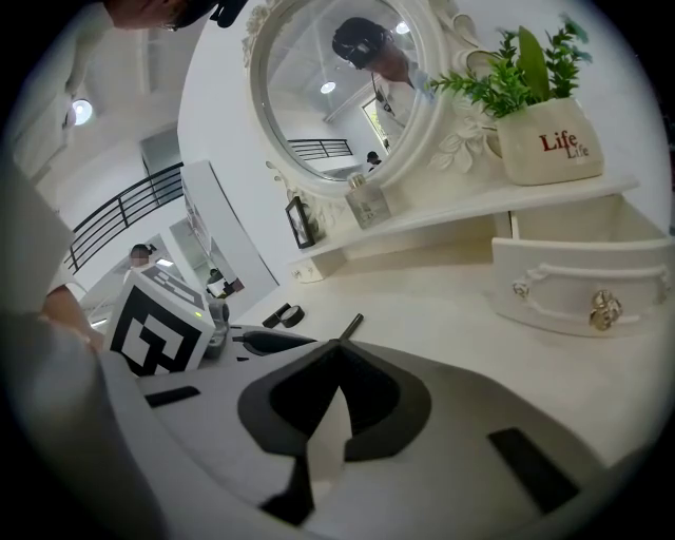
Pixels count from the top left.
Report the depth value at point (329, 152).
A) 345.4 cm
B) 504.9 cm
B) 504.9 cm

whats closer to the camera point (446, 217) or point (436, 228)
A) point (436, 228)
B) point (446, 217)
B) point (446, 217)

closer one? point (404, 200) / point (277, 322)
A) point (404, 200)
B) point (277, 322)
A) point (404, 200)

